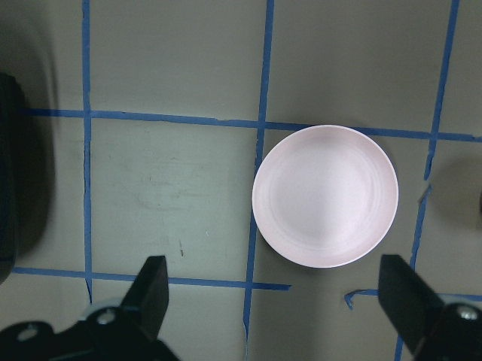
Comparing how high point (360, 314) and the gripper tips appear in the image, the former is lower.
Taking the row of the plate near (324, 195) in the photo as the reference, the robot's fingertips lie below it.
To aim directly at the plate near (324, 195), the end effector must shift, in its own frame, down.
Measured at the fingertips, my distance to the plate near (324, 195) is 351 mm.
